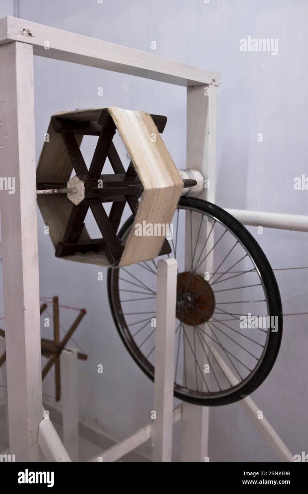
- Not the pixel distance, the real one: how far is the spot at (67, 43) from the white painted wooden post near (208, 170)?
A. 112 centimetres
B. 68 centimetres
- B
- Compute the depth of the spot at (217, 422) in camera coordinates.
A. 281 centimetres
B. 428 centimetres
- A
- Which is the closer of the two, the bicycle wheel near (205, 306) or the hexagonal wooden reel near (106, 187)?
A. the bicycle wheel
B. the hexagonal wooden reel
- B
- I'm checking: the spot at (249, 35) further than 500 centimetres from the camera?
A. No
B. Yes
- A
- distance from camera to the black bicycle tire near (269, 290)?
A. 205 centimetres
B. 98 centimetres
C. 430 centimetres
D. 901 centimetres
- A
